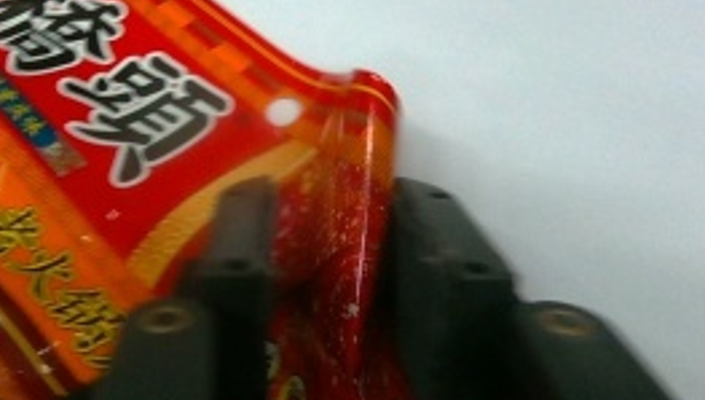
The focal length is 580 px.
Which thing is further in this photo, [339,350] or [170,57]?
[170,57]

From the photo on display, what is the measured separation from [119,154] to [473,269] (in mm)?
64

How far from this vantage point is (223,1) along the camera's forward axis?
0.461 ft

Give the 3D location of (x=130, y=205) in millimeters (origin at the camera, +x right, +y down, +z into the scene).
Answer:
(-38, 1, 94)

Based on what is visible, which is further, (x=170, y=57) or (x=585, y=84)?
(x=585, y=84)

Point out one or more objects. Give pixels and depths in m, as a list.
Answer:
- bag (41, 151): 0.097 m

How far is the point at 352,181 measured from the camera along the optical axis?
0.309ft

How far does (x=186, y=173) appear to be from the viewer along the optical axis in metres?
0.099

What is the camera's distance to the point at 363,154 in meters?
0.095

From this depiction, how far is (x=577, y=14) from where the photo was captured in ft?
0.494

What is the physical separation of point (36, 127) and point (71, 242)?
26 mm

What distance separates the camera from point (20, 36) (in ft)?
0.372

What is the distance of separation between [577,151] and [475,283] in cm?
6.9

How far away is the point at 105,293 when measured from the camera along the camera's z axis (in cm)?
8.7

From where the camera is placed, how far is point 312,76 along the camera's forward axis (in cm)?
12.0

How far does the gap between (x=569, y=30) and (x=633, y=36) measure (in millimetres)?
15

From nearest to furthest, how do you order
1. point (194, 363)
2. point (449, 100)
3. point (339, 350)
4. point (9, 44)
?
point (194, 363), point (339, 350), point (9, 44), point (449, 100)

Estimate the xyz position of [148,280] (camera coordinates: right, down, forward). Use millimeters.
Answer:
(-32, 13, 89)
